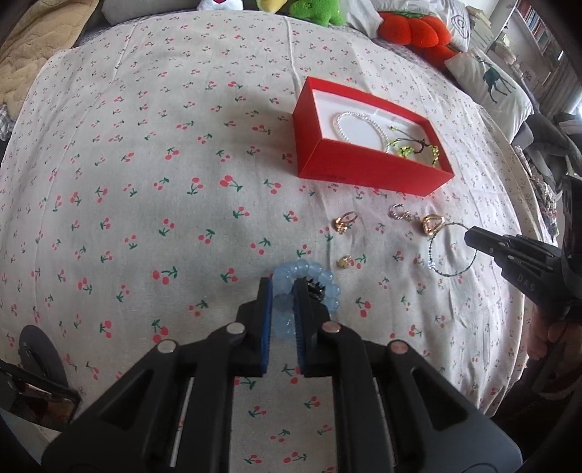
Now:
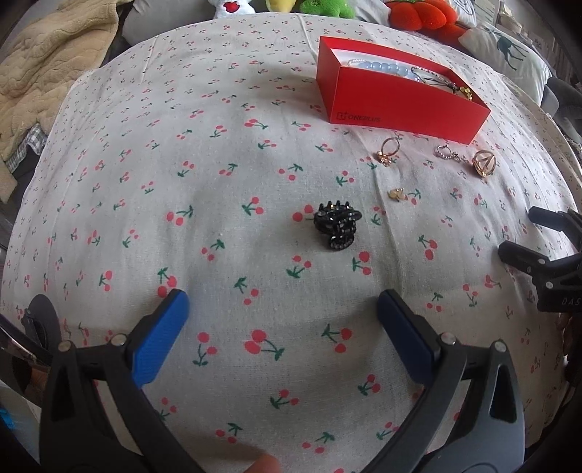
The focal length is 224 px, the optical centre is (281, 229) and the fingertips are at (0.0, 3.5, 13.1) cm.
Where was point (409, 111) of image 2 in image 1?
[373, 174]
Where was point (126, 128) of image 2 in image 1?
[99, 154]
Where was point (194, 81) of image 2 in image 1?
[169, 99]
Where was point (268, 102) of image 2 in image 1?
[243, 149]
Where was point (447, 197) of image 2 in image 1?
[389, 259]
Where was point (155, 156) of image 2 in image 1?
[134, 206]
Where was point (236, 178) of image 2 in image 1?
[214, 248]
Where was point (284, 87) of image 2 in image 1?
[260, 128]
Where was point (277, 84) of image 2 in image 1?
[253, 122]
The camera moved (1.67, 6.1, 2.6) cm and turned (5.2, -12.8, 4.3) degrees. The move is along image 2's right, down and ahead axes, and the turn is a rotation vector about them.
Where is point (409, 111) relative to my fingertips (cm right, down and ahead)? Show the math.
Match in image 1: (373, 174)
Lens distortion: too large to triangulate
Depth by eye: about 15.7 cm
Right of the camera: about 11.5 cm
Down from the camera: about -10.6 cm
From the fingertips = (right, down, depth) - fingertips = (11.5, -10.6, 15.7) - (0.0, 3.5, 13.1) = (11.5, -14.1, 2.6) cm
Is that point where the fingertips would close? no
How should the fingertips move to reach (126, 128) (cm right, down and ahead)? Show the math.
Match in image 1: (99, 154)
Lens distortion: too large to triangulate
Depth by eye: about 18.1 cm
Right of the camera: about -16.7 cm
Down from the camera: about -10.8 cm
From the fingertips = (right, down, depth) - fingertips = (-16.7, -10.8, 18.1) - (0.0, 3.5, 13.1) = (-16.7, -14.3, 5.0) cm
Is that point where the fingertips would close? no
